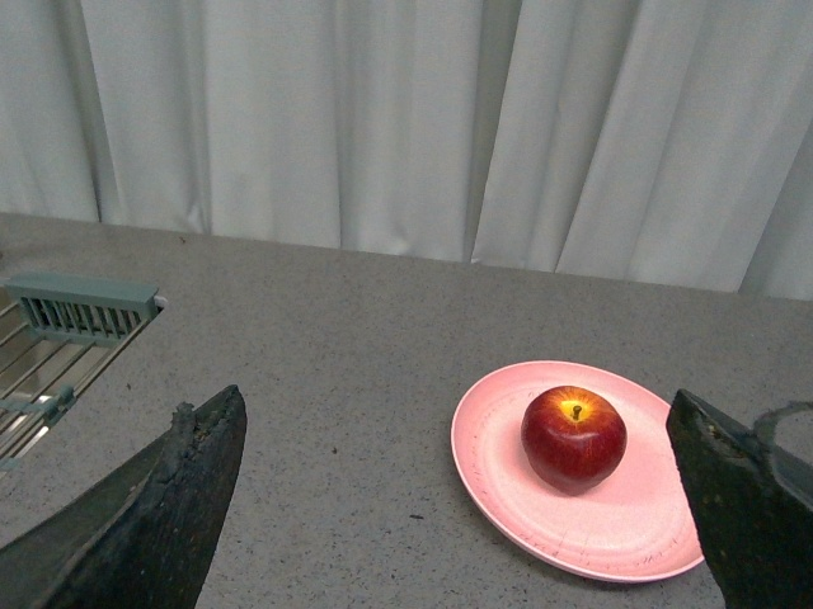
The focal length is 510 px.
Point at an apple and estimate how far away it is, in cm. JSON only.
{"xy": [574, 437], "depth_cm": 38.4}
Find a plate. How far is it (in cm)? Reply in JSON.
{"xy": [496, 462], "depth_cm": 44.2}
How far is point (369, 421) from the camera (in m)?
0.486
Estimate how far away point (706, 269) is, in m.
0.719
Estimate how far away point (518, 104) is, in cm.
62.4
